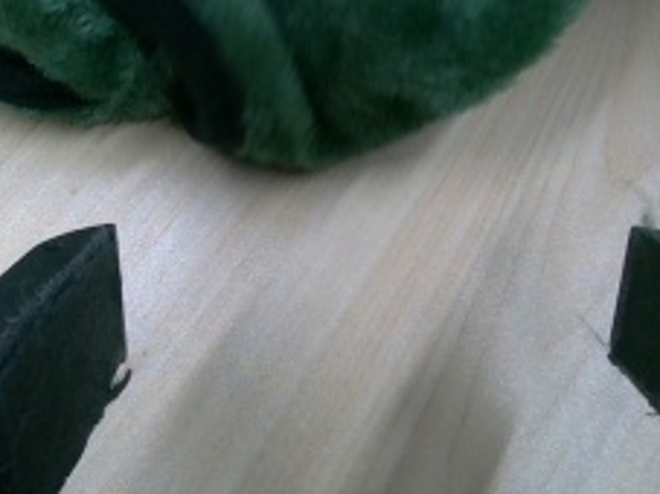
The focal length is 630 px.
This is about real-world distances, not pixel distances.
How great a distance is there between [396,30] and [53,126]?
8.2 cm

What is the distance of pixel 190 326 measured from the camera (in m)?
0.129

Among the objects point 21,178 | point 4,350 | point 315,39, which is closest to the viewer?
point 4,350

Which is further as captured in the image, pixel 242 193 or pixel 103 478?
pixel 242 193

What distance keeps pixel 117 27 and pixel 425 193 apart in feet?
0.241

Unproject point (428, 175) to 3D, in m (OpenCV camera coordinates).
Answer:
(0.022, -0.016, 0.144)

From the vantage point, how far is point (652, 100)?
15.5 centimetres

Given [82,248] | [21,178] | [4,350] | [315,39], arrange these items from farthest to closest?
1. [21,178]
2. [315,39]
3. [82,248]
4. [4,350]

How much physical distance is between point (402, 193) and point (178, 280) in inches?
2.07

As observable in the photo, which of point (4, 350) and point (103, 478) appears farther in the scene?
point (103, 478)

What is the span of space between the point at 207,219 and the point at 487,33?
68 mm

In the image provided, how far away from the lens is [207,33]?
0.109 meters

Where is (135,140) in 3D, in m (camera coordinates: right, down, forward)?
(-0.045, -0.024, 0.143)

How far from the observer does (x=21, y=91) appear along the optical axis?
0.128 metres

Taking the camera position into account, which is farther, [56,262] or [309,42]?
[309,42]

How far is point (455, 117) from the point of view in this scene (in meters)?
0.150

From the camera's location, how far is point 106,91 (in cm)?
12.9

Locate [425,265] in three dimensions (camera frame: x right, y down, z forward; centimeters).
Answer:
(2.0, 0.4, 13.6)

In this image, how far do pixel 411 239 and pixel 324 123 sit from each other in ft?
0.106

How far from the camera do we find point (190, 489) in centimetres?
11.9

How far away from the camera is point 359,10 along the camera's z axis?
0.111 meters

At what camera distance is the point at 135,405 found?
0.123 m

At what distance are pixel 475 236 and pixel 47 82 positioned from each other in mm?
96
